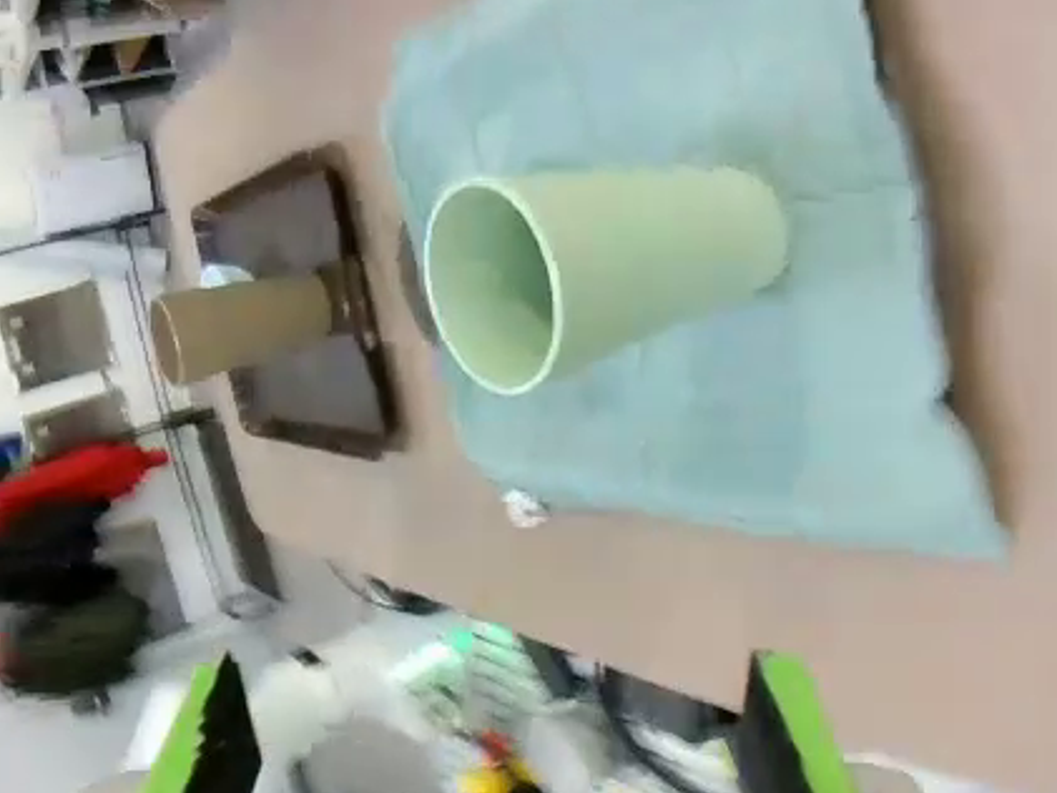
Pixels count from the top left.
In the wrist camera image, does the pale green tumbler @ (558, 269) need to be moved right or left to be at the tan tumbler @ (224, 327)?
left
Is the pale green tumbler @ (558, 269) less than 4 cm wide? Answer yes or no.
no
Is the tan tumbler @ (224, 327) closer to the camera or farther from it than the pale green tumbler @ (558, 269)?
farther
